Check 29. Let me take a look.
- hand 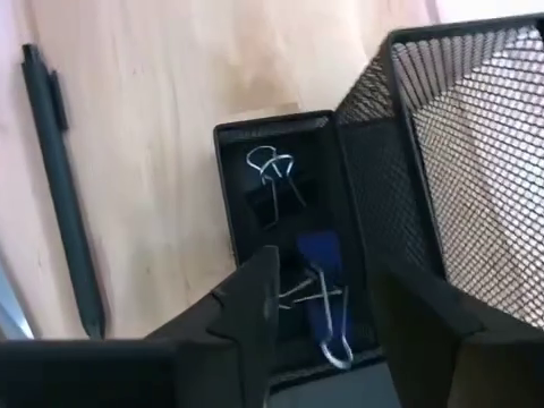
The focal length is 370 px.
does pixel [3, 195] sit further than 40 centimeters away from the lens No.
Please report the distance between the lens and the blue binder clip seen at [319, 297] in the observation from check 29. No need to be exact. Around 18 centimeters.
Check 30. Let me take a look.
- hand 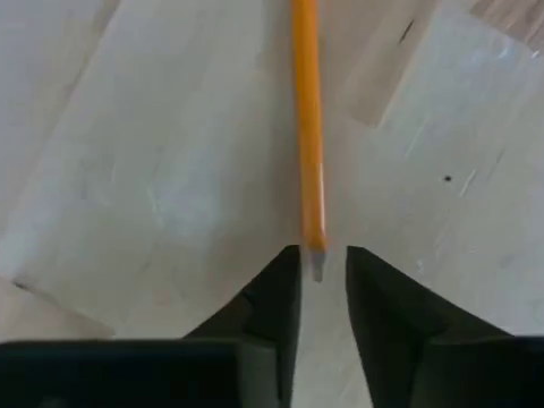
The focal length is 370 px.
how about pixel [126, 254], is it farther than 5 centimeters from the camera Yes.
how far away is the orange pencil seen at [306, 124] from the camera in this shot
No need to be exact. Around 11 centimeters.
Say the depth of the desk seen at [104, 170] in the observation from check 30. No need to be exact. Around 11 centimeters.
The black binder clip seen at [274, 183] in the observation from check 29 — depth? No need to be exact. Around 19 centimeters.
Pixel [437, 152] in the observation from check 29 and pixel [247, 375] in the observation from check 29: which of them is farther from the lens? Pixel [437, 152] in the observation from check 29.
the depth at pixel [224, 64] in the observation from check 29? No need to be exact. Around 20 centimeters.
